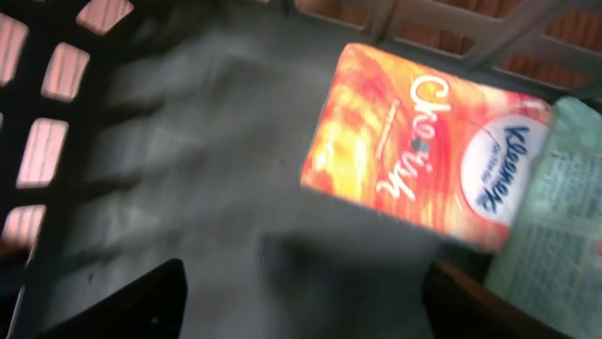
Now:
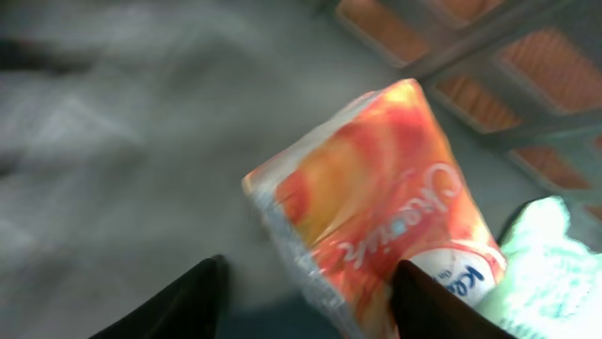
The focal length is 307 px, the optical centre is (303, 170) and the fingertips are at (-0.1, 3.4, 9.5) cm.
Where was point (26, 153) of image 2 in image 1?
[143, 168]
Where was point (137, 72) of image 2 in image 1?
[191, 99]
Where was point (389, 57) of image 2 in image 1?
[350, 26]
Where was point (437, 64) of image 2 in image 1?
[383, 16]
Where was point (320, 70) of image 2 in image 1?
[308, 55]
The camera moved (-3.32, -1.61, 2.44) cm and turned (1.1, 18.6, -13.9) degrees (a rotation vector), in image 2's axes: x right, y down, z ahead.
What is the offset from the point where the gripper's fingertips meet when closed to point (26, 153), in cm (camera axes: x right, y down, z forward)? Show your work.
Same point in image 1: (143, 168)
Lens distortion: small
Without the rotation = (143, 168) rotated by (-1.1, -18.6, 13.9) degrees = (-8, 111)
Disparity in y = 111 - 153 = -42 px
Pixels from centre = 111 - 170 = -59 px
Depth = (focal length * move down - pixels from centre * move ahead) / disparity = (307 * (-1.61) - (-59) * 2.44) / (-42) = (-494.27 - (-143.96)) / (-42) = -350.31 / (-42) = 8.3 cm
Right of the camera = (x - centre x) * depth / focal length = (26 - 303) * 8.3 / 307 = -7.5 cm
Down from the camera = (y - centre y) * depth / focal length = (153 - 170) * 8.3 / 307 = -0.5 cm
Offset = (right, down, depth) - fingertips = (-7.5, -0.5, 8.3) - (-0.1, 3.4, 9.5) = (-7.4, -3.9, -1.2) cm
Is that point where the fingertips would close? no
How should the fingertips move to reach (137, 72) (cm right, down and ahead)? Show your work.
Same point in image 1: (191, 99)
Lens distortion: small
Without the rotation = (191, 99) rotated by (-1.1, -18.6, 13.9) degrees = (86, 50)
Disparity in x = 86 - 137 = -51 px
Pixels from centre = 86 - 303 = -217 px
Depth = (focal length * move right - pixels from centre * move ahead) / disparity = (307 * (-3.32) - (-217) * 2.44) / (-51) = (-1019.24 - (-529.48)) / (-51) = -489.76 / (-51) = 9.6 cm
Right of the camera = (x - centre x) * depth / focal length = (137 - 303) * 9.6 / 307 = -5.2 cm
Down from the camera = (y - centre y) * depth / focal length = (72 - 170) * 9.6 / 307 = -3.1 cm
Offset = (right, down, depth) - fingertips = (-5.2, -3.1, 9.6) - (-0.1, 3.4, 9.5) = (-5.1, -6.5, 0.1) cm
Is that point where the fingertips would close? no
